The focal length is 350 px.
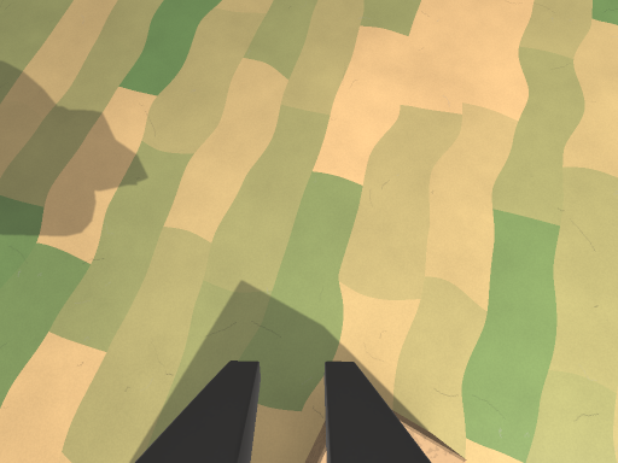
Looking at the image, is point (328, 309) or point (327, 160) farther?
point (327, 160)

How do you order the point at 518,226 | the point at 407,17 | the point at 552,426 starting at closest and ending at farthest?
the point at 552,426, the point at 518,226, the point at 407,17

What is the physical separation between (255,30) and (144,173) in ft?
0.359

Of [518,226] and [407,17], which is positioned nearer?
[518,226]

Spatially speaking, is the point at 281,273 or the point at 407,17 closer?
the point at 281,273

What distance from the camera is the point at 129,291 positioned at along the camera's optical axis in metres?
0.166

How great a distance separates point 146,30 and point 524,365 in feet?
0.889

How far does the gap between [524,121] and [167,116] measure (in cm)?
19.4

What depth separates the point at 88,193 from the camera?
0.598 ft

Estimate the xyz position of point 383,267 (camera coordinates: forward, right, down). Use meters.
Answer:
(0.165, 0.035, 0.017)

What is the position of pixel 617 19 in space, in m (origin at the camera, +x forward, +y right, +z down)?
(0.207, 0.181, -0.125)

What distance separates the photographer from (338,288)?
16.3 cm

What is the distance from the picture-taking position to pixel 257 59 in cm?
20.6

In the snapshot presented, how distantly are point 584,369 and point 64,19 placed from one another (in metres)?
0.338

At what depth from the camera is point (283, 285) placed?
0.164 meters

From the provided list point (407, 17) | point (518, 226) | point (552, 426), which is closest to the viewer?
point (552, 426)

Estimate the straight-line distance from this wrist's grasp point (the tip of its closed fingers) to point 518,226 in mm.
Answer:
140

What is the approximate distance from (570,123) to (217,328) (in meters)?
0.208

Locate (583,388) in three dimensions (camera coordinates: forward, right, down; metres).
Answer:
(0.147, 0.114, 0.066)

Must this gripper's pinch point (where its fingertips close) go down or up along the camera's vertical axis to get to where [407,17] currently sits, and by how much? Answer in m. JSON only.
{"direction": "up", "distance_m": 0.162}

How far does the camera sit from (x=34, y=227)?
0.581 feet

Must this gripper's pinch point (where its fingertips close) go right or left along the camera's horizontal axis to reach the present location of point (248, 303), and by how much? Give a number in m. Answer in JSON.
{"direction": "left", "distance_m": 0.024}

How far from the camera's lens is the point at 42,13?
0.223 metres

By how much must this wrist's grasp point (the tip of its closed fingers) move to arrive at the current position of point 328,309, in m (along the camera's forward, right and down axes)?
(0.076, 0.013, 0.002)

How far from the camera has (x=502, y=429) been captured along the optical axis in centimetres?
14.3

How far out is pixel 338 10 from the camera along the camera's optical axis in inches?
8.52
